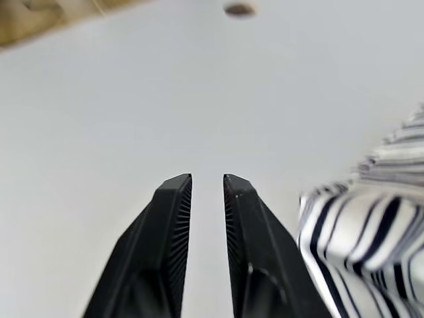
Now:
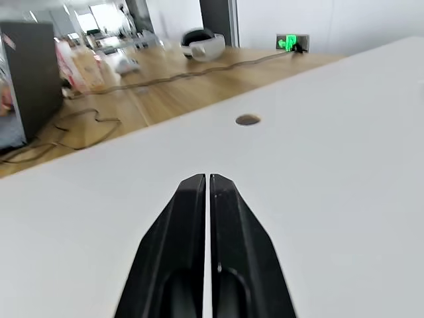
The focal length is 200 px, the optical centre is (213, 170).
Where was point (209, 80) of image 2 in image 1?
out of view
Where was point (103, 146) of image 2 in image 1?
[38, 38]
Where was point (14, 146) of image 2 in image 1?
out of view
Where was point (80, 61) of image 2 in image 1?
out of view
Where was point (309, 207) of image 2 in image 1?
[313, 120]
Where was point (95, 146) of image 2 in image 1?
[26, 39]
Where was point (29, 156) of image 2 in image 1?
out of view
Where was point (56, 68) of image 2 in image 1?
out of view
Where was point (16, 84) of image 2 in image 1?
out of view
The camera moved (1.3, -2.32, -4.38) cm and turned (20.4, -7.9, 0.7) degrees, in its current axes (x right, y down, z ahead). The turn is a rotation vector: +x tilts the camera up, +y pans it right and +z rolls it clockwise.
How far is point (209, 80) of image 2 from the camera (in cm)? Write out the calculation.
Match in image 1: out of view, so can't triangulate
Depth ≈ 67.4 cm
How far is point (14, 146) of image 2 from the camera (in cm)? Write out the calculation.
Match in image 1: out of view, so can't triangulate
Depth ≈ 45.6 cm
